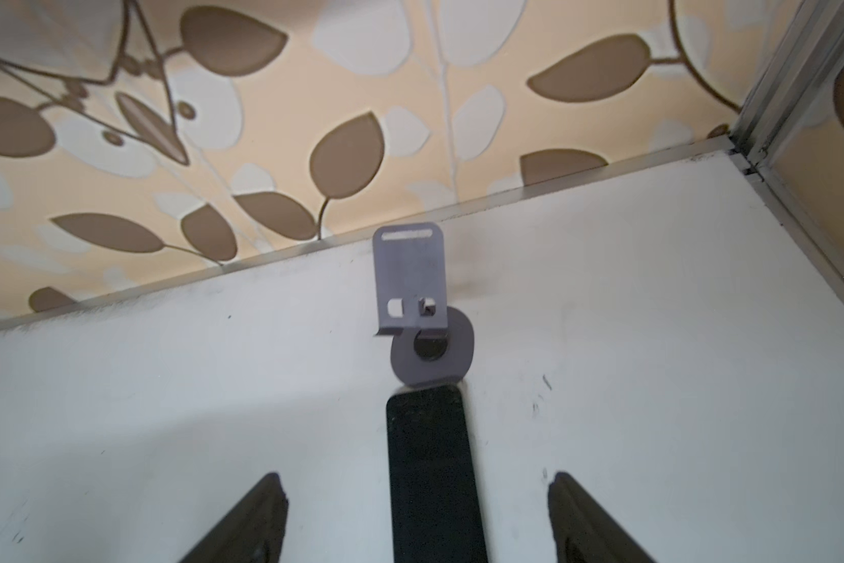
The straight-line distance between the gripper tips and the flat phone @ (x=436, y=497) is 197 mm.
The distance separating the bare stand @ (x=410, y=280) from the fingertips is 190 mm.
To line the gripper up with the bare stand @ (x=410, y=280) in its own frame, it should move 1 mm to the left and 25 mm down.
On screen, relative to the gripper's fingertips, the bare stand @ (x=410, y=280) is higher.
